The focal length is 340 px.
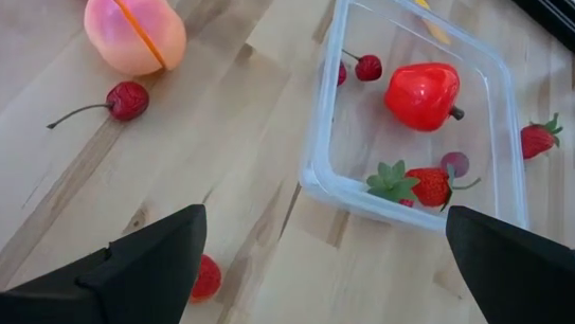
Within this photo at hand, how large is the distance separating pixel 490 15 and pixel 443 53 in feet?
0.442

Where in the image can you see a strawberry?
[421, 187]

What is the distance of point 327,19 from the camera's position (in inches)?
12.26

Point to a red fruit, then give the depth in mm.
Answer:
(421, 96), 268 mm

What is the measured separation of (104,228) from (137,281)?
14.4 cm

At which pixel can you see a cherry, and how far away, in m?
[367, 67], 0.285 m

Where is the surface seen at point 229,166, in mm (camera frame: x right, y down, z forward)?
(-39, 3, 233)

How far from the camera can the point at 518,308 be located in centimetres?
7.6

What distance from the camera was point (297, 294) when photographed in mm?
225

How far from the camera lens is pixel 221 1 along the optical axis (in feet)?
0.890

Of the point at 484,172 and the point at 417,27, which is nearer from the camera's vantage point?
the point at 417,27

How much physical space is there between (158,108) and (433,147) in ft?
0.780

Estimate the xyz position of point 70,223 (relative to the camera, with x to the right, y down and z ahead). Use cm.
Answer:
(-11.8, 3.4, 18.8)

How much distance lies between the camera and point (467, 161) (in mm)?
301

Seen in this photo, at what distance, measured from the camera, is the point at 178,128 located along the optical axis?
0.227 meters

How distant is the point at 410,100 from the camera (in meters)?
0.272

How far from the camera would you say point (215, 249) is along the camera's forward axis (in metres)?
0.214

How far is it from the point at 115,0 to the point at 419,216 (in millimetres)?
210

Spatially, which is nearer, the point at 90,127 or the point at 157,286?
the point at 157,286

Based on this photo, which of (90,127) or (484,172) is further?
(484,172)
